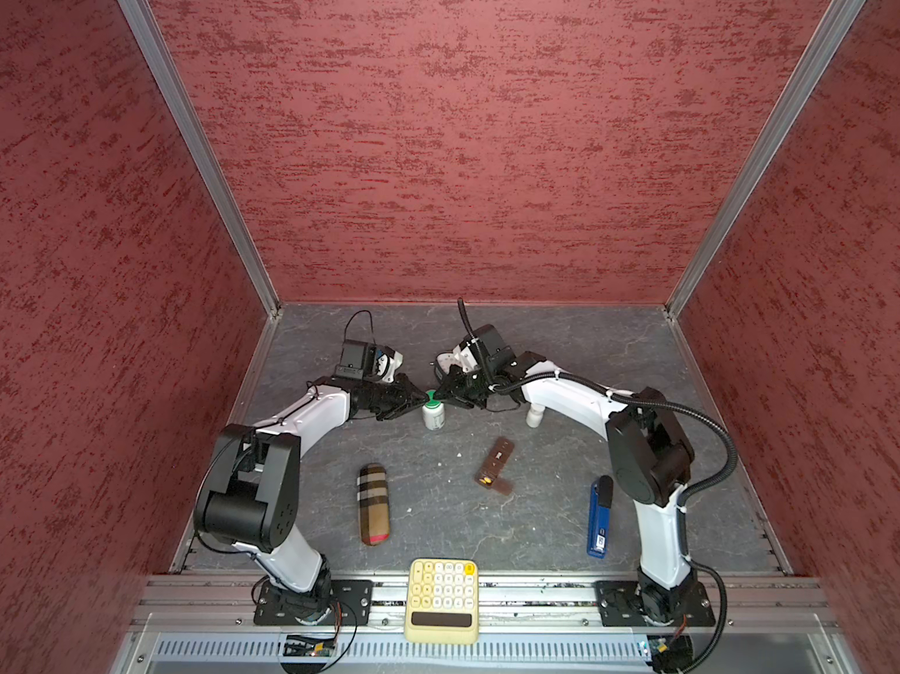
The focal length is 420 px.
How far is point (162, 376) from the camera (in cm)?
81.2
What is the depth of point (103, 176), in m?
0.673
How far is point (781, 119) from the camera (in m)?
0.835
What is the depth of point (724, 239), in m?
1.050
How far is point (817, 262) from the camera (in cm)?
77.9
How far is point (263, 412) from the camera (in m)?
1.024
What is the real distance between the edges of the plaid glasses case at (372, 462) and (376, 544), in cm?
16.2
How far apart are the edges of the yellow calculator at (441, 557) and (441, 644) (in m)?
0.134
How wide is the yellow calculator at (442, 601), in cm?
12.9
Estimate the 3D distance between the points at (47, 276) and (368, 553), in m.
0.679
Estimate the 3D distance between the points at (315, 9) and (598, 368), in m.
0.964
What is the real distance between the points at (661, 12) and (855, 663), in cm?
115.4
